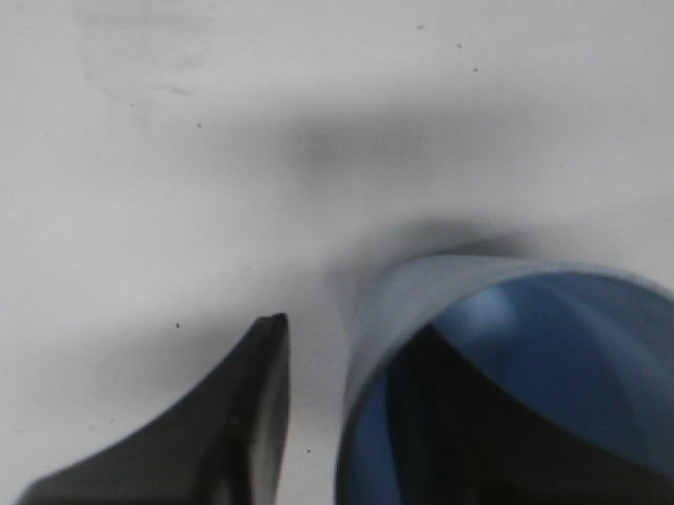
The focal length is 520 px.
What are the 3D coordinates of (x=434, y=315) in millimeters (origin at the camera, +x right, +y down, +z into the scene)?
(27, 24, 147)

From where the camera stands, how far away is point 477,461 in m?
0.065

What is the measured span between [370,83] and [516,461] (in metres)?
0.124

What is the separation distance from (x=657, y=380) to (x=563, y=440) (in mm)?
89

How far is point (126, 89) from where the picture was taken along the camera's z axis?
0.520 ft

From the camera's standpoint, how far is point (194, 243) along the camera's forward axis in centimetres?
16.3

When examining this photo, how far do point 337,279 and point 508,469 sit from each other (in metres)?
0.108

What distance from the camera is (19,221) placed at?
0.524 feet

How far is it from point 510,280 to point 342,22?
0.097 metres

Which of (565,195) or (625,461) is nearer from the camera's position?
(625,461)

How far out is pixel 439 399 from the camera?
83mm

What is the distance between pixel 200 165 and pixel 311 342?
67 millimetres

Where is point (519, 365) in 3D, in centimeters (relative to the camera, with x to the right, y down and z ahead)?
(5.8, 4.4, 16.7)

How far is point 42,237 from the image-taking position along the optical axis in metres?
0.160

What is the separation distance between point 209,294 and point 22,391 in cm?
6.5

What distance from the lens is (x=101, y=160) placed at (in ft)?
0.524

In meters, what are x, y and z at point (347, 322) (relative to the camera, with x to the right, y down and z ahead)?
(0.003, 0.030, 0.169)

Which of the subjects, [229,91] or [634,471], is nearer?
[634,471]

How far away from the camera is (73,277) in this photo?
0.531 feet

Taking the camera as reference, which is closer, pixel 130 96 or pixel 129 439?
pixel 129 439

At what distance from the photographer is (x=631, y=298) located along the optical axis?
158mm
